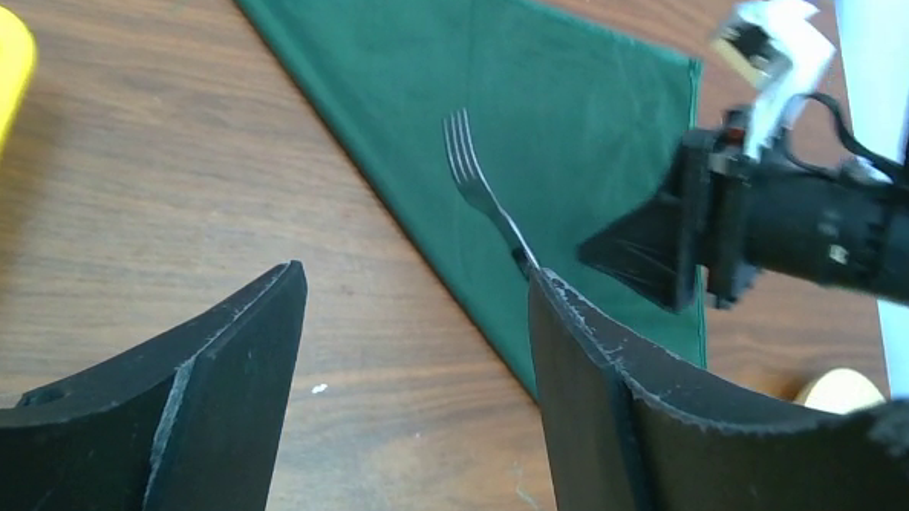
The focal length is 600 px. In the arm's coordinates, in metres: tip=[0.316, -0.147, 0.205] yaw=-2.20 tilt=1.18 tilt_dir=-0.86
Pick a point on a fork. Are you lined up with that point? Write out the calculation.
Fork: pixel (481, 195)
Spot straight below the gripper: (240, 318)
Offset right in the picture ~ 0.147 m
Offset up in the picture ~ 0.086 m
Picture right, in the arm's axes = (cos(yaw), sin(yaw)) = (cos(-2.20), sin(-2.20)) = (-0.589, -0.808)
Picture up, in the arm's axes = (-sin(yaw), cos(yaw)) = (0.808, -0.589)
Move = offset right * picture right + offset up * picture up = 0.147 * (-0.589, -0.808) + 0.086 * (0.808, -0.589) = (-0.017, -0.169) m
Goal = tip + move = (0.316, -0.147) + (-0.017, -0.169) = (0.299, -0.316) m
Length of the move = sqrt((-0.017)**2 + (-0.169)**2) = 0.170 m
Lined up (within 0.02 m)? 0.170 >= 0.02, so no
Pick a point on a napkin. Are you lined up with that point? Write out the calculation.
Napkin: pixel (453, 72)
Spot straight below the gripper: (240, 318)
Offset right in the picture ~ 0.125 m
Offset up in the picture ~ 0.170 m
Picture right, in the arm's axes = (cos(yaw), sin(yaw)) = (cos(-2.20), sin(-2.20)) = (-0.589, -0.808)
Picture up, in the arm's axes = (-sin(yaw), cos(yaw)) = (0.808, -0.589)
Move = offset right * picture right + offset up * picture up = 0.125 * (-0.589, -0.808) + 0.170 * (0.808, -0.589) = (0.064, -0.201) m
Goal = tip + move = (0.316, -0.147) + (0.064, -0.201) = (0.380, -0.348) m
Length of the move = sqrt(0.064**2 + (-0.201)**2) = 0.211 m
Lined up (within 0.02 m)? 0.211 >= 0.02, so no
